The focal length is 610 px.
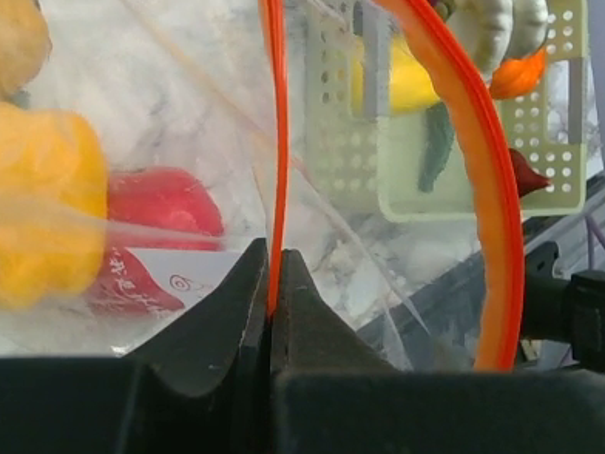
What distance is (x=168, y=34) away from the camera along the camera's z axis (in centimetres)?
35.6

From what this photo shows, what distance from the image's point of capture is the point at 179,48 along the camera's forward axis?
36.0 centimetres

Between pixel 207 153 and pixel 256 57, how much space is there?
0.07 metres

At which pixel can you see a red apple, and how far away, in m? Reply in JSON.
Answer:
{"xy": [164, 210], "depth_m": 0.289}

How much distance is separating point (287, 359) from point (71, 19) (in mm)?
294

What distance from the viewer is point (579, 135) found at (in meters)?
0.56

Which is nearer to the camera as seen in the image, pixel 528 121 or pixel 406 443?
pixel 406 443

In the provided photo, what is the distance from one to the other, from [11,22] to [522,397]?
10.26 inches

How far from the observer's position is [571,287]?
568 mm

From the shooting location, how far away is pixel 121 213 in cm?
28.1

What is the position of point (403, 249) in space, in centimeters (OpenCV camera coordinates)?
(8.6, 1.8, 51.7)

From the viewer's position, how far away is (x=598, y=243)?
774 mm

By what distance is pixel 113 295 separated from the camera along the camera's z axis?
28.7 cm

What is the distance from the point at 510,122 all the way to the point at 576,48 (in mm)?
92

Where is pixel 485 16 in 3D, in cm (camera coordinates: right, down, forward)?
(12.7, -14.6, 41.0)

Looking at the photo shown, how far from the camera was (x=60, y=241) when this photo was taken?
0.24m

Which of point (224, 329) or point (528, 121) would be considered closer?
point (224, 329)

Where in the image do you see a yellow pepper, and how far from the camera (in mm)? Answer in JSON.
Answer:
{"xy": [3, 203], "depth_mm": 226}

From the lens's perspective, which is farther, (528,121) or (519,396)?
(528,121)

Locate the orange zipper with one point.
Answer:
(280, 104)
